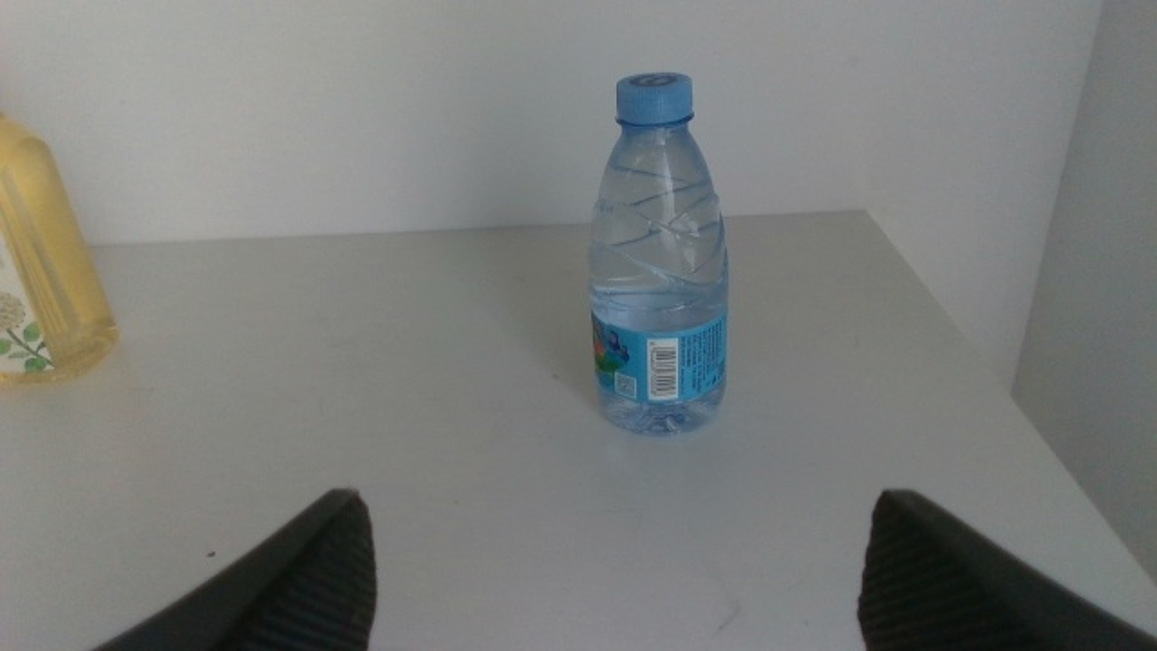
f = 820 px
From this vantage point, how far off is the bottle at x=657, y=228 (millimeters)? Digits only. 350
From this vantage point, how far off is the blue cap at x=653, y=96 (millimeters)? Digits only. 322
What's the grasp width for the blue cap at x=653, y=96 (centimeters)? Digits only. 3.0
